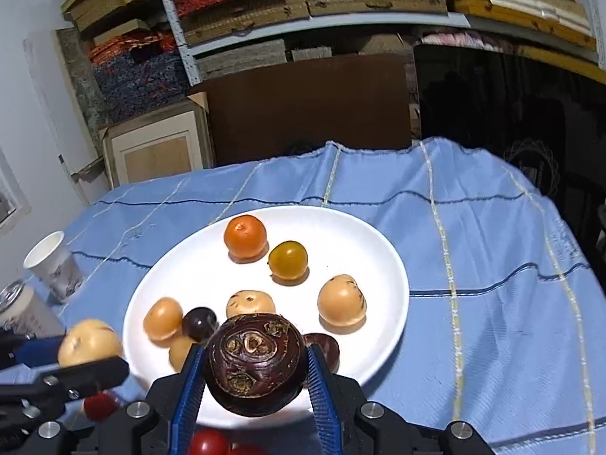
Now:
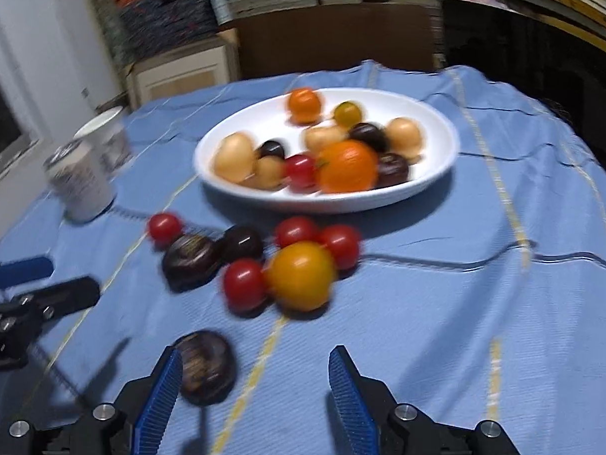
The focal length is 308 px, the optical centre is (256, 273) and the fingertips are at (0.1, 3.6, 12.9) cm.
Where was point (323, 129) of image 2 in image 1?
[250, 301]
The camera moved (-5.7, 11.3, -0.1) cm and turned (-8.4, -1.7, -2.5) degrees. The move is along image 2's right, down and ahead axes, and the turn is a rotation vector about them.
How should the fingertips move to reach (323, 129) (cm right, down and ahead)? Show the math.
In image 1: (250, 301)
Lens distortion: too large to triangulate
Depth ≈ 24.9 cm
Right of the camera ≈ 6.0 cm
Down from the camera ≈ -12.9 cm
Offset = (right, down, depth) - fingertips = (6.0, -12.9, 24.9) - (0.1, 3.6, 12.9) = (5.9, -16.5, 12.0) cm
Between the fingers? no
